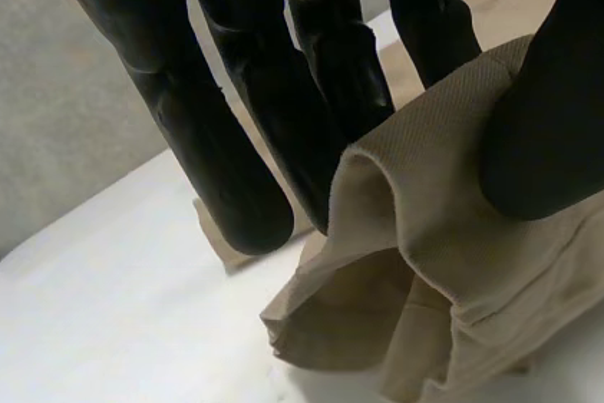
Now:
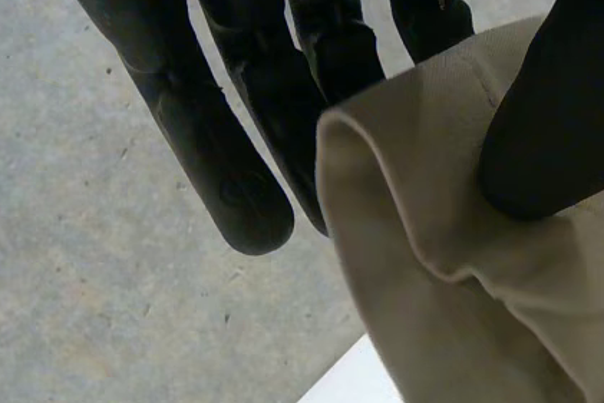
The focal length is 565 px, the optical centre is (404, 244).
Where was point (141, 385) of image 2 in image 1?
[111, 80]
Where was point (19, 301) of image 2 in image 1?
[30, 0]
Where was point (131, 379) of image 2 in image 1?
[104, 74]
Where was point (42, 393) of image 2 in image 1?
[43, 68]
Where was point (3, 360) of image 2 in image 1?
[18, 39]
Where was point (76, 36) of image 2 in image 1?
out of view
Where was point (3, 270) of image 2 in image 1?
out of view
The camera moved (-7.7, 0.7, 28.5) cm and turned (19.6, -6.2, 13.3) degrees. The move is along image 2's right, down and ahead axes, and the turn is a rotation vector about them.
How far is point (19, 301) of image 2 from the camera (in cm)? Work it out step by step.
Match in image 1: (30, 0)
Lens distortion: small
With the camera's turn undone = (30, 0) rotated by (-19.6, 6.2, -13.3) degrees = (111, 287)
Parallax in x = 111 - 19 = 92 px
Pixels from centre = 111 - 404 = -293 px
Depth = (focal length * move right - pixels from centre * move ahead) / parallax = (565 * (-7.7) - (-293) * 28.5) / 92 = (-4350.5 - (-8350.5)) / 92 = 4000 / 92 = 43.5 cm
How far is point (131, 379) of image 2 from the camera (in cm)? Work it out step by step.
Match in image 1: (104, 74)
Lens distortion: small
With the camera's turn undone = (104, 74) rotated by (-19.6, 6.2, -13.3) degrees = (177, 335)
Parallax in x = 177 - 131 = 46 px
Pixels from centre = 177 - 404 = -227 px
Depth = (focal length * move right - pixels from centre * move ahead) / parallax = (565 * (-7.7) - (-227) * 28.5) / 46 = (-4350.5 - (-6469.5)) / 46 = 2119 / 46 = 46.1 cm
